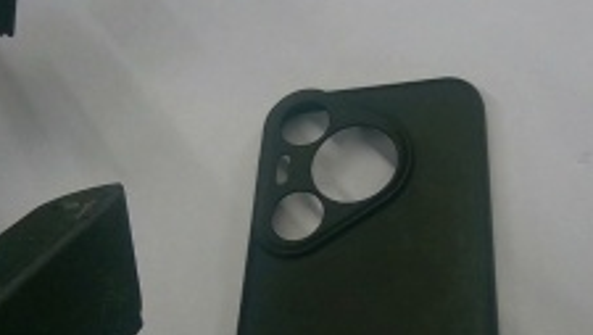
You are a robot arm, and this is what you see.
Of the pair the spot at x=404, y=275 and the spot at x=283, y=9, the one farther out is the spot at x=283, y=9.
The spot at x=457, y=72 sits 20.6 cm from the camera.
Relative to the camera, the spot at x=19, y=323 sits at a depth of 6.3 cm.
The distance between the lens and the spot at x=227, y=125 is 22.9 cm.
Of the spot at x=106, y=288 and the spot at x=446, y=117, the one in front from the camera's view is the spot at x=106, y=288.
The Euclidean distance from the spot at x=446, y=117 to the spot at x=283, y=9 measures 10.0 cm.
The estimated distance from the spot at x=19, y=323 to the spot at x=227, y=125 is 16.9 cm.
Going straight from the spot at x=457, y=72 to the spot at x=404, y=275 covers 8.3 cm.
